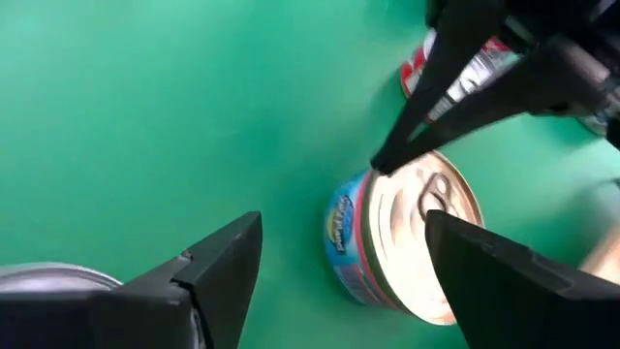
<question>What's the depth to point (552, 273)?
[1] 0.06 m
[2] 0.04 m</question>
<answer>[1] 0.06 m</answer>
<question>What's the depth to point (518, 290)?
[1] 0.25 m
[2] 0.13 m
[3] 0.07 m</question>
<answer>[3] 0.07 m</answer>
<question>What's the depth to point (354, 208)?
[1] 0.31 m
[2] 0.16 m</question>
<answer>[2] 0.16 m</answer>
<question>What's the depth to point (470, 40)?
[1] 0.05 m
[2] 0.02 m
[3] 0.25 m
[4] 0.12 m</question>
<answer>[4] 0.12 m</answer>
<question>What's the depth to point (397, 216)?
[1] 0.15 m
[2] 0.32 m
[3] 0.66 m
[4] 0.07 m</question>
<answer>[1] 0.15 m</answer>
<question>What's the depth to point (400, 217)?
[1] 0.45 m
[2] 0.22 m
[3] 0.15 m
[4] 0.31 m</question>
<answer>[3] 0.15 m</answer>
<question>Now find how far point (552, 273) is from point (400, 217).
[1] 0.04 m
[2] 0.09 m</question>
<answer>[2] 0.09 m</answer>
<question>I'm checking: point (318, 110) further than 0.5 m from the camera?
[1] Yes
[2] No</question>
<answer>[2] No</answer>
